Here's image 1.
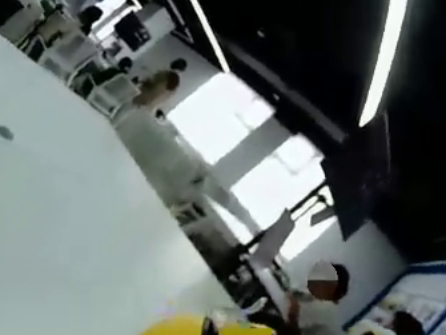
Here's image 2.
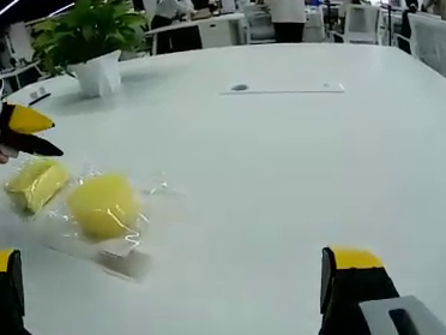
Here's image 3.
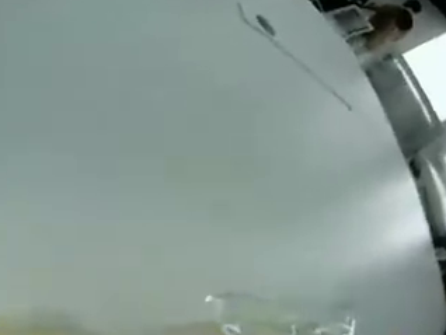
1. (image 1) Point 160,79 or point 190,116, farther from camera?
Point 190,116.
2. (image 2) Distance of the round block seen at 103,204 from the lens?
About 0.25 metres.
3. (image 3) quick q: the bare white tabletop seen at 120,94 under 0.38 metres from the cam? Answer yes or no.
Yes.
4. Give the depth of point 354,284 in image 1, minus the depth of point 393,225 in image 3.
3.44 metres.
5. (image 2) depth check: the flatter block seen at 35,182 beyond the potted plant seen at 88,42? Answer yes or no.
No.
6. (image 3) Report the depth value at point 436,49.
About 3.93 metres.
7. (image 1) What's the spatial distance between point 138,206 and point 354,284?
About 4.24 metres.
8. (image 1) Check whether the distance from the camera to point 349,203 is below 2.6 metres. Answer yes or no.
Yes.
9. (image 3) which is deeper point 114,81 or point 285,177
Point 285,177.
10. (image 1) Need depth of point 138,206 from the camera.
About 0.78 metres.
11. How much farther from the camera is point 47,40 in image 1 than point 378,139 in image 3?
1.50 metres.
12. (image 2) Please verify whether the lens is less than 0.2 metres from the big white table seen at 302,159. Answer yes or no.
No.
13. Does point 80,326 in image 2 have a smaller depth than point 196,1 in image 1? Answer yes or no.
Yes.
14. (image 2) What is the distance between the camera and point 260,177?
About 0.32 metres.
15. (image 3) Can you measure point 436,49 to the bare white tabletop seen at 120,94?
About 5.73 metres.
